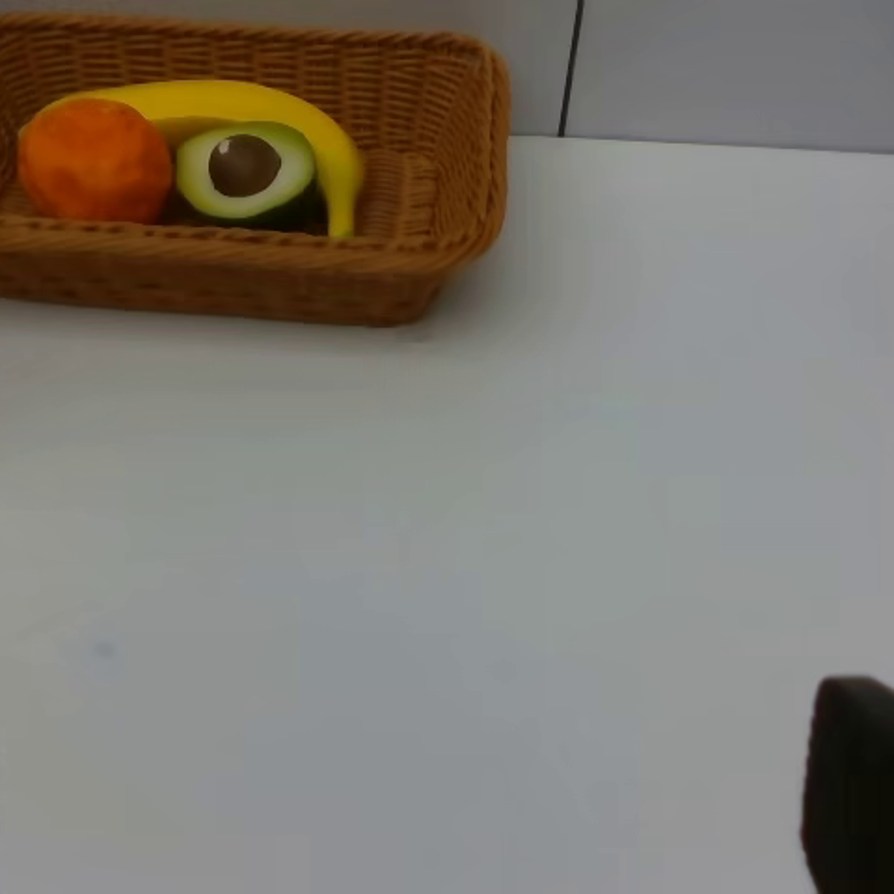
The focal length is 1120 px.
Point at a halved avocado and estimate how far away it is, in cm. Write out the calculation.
Position in the image: (244, 176)
Opposite edges: (177, 176), (315, 176)
Apparent size = 315 - 177 = 138 px
Physical size ≈ 7.2 cm
Distance from the camera = focal length · physical size / apparent size = 1120 · 7.2 / 138 = 58.4 cm
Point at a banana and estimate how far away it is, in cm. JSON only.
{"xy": [183, 110], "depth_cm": 60.1}
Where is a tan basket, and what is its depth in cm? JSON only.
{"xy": [419, 101], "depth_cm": 63.4}
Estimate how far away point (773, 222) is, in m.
0.62
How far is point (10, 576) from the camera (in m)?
0.46
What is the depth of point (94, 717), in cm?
41.5
